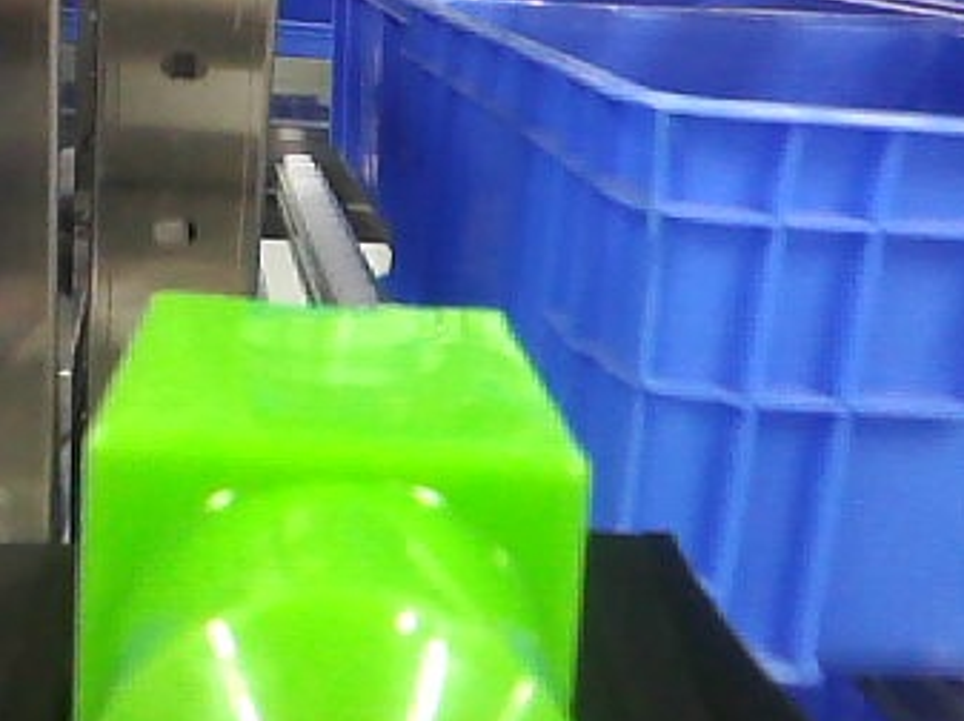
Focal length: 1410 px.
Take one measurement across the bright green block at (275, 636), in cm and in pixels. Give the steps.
True size ≈ 3.2 cm
Endpoints: (81, 636), (576, 636)
Apparent size = 576 - 81 = 495 px
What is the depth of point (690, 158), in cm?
34.8
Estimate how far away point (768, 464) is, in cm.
37.1
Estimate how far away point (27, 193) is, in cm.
36.4
